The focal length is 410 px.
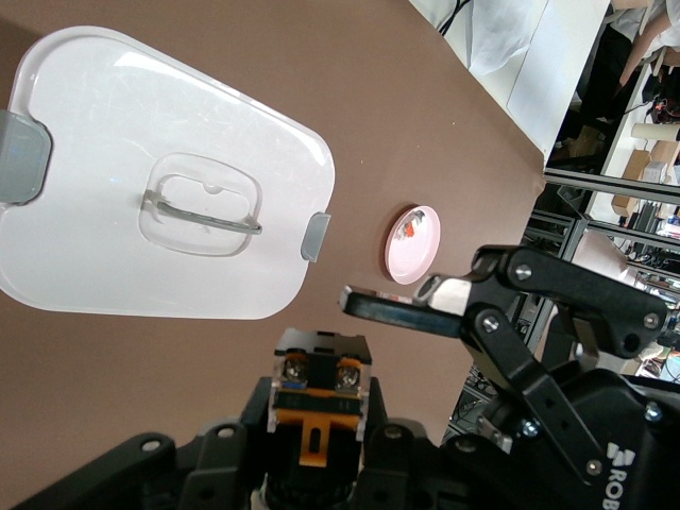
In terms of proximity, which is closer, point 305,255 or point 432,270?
point 305,255

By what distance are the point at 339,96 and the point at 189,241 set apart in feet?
1.284

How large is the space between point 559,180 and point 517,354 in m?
1.337

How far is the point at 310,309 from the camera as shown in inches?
30.90

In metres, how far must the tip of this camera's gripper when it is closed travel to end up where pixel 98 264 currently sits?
0.291

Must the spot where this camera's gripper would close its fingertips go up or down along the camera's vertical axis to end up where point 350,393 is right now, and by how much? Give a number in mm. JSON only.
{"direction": "up", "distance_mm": 24}

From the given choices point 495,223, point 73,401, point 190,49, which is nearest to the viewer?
point 190,49

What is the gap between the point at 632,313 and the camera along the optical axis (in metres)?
0.152

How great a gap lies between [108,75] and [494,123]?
0.930 metres

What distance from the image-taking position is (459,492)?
0.103m

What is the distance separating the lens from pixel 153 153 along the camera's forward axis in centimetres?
36.5

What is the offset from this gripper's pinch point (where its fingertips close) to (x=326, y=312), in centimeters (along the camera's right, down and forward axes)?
(-2.3, 4.4, 65.6)

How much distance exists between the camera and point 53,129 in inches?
12.19

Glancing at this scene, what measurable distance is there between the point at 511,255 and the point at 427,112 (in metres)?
0.763

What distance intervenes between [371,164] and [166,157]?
46.5 centimetres

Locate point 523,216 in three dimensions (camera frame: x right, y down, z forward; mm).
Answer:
(584, -141, 1333)

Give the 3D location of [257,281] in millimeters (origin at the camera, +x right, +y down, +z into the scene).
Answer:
(-102, 25, 488)

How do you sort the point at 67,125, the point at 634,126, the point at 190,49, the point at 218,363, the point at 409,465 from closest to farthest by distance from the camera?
the point at 409,465, the point at 67,125, the point at 190,49, the point at 218,363, the point at 634,126

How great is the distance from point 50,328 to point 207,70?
37.1 centimetres

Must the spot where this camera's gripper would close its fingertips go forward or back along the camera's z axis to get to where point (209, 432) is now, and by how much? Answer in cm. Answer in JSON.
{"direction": "back", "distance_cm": 4.6}

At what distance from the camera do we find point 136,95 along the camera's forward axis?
1.119 feet

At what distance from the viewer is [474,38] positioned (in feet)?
2.839

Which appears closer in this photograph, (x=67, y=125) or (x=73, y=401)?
(x=67, y=125)

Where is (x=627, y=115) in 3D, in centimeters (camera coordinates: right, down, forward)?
(129.3, -65.7, 185.8)

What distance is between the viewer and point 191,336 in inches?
24.60

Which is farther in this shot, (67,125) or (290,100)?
(290,100)

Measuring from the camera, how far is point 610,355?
0.156 metres
